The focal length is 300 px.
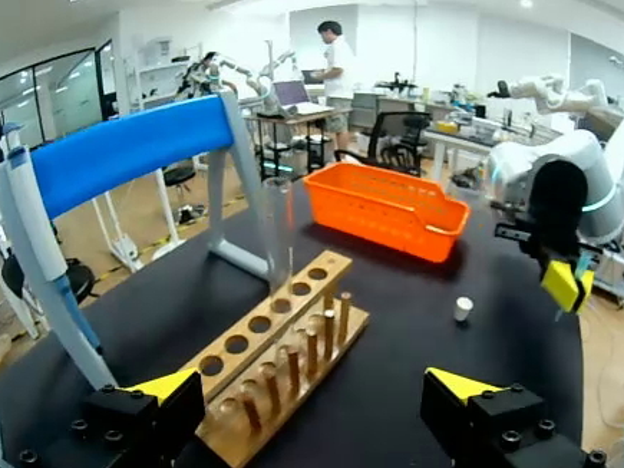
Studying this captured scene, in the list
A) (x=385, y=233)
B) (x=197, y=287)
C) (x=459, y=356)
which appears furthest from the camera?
(x=385, y=233)

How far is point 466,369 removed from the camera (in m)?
0.30

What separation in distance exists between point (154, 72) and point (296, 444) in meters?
4.96

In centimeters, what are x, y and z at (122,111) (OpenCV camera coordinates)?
(-291.6, -198.6, 380.9)

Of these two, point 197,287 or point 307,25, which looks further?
point 307,25

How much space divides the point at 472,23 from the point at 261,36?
3809mm

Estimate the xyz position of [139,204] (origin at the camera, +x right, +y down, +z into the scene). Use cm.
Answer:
(-171.2, -32.7, 269.5)

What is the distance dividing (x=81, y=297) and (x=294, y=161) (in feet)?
6.93

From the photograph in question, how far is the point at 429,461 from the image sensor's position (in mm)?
208

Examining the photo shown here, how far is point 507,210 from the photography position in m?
0.32

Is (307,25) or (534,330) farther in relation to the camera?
(307,25)

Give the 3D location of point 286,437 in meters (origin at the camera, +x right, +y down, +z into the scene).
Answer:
(-0.024, 0.191, 0.241)

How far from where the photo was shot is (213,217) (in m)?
0.48

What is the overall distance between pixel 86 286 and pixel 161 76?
13.316 feet

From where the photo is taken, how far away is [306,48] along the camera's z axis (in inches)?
201.96

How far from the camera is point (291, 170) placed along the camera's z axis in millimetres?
2740

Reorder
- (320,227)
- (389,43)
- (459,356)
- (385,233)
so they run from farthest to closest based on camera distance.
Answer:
(389,43), (320,227), (385,233), (459,356)

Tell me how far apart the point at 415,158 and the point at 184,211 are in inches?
70.35

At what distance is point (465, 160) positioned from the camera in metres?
2.93

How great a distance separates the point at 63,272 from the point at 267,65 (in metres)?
3.28

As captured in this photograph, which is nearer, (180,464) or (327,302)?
(180,464)

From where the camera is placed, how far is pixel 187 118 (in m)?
0.31

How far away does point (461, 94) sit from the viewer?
127.64 inches
